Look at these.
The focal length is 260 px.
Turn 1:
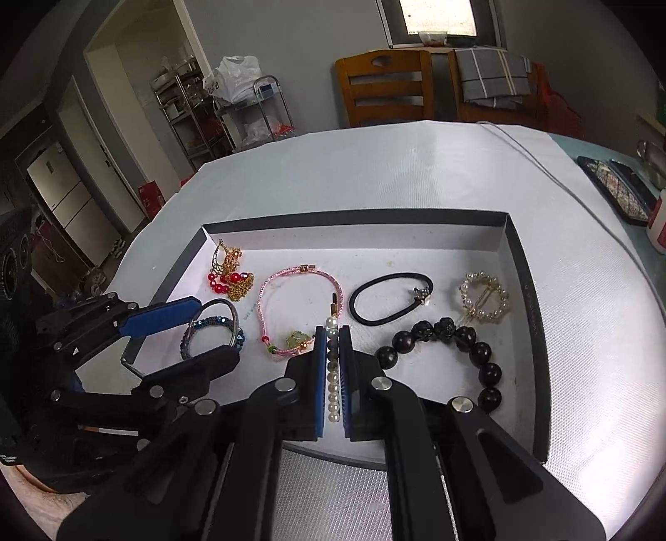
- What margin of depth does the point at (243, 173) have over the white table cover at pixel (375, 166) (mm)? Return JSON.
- {"result_mm": 110}
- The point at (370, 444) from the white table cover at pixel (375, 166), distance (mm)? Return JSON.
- {"result_mm": 312}
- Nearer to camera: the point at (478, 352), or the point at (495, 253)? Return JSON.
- {"result": "point at (478, 352)"}
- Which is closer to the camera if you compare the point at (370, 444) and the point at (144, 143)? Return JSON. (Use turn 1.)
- {"result": "point at (370, 444)"}
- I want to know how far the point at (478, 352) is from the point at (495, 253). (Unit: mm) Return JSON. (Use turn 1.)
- {"result_mm": 96}
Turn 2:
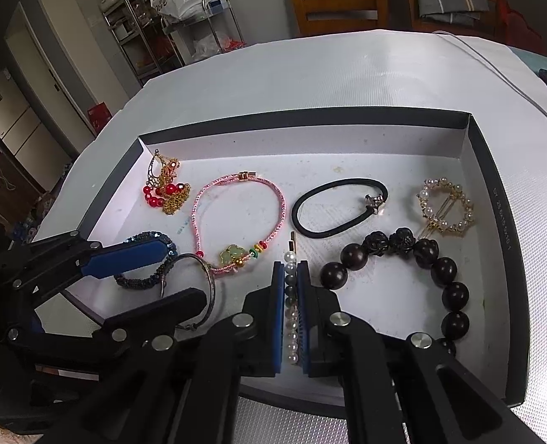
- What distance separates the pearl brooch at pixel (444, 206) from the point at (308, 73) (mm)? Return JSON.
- {"result_mm": 246}
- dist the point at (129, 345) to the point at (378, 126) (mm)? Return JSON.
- {"result_mm": 187}
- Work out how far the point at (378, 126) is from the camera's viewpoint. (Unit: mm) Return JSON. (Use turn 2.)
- {"result_mm": 156}
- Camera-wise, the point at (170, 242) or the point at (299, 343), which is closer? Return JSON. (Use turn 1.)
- {"result": "point at (299, 343)"}
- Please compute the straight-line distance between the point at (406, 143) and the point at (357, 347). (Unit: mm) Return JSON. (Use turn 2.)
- {"result_mm": 147}
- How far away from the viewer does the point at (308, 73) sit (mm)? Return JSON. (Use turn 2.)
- {"result_mm": 286}
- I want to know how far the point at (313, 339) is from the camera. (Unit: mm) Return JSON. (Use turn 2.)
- {"result_mm": 74}
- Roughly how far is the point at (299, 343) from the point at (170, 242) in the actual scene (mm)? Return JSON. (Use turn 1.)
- {"result_mm": 301}
